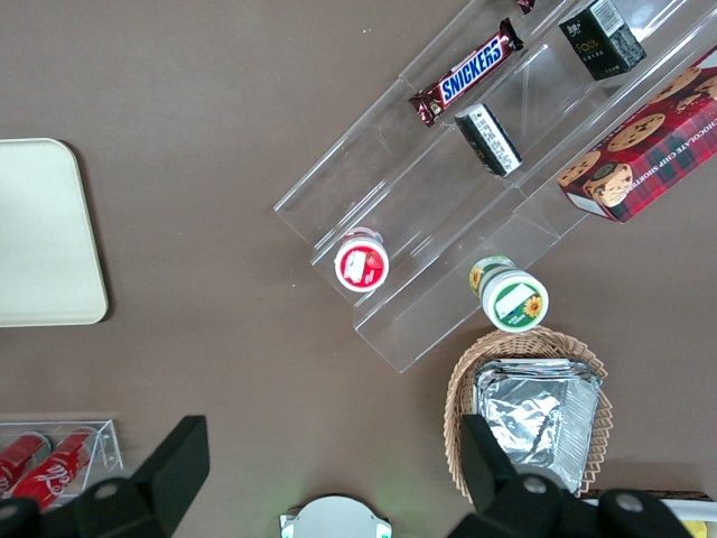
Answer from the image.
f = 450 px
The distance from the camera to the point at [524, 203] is 0.470 m.
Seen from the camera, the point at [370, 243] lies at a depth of 0.412 m.
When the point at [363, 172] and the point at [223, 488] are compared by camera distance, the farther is the point at [223, 488].
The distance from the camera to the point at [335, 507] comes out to 0.706 m.
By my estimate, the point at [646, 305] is 0.624 m from the camera.
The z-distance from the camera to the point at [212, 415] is 0.675 m.
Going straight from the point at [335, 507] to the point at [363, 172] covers 0.522 m.
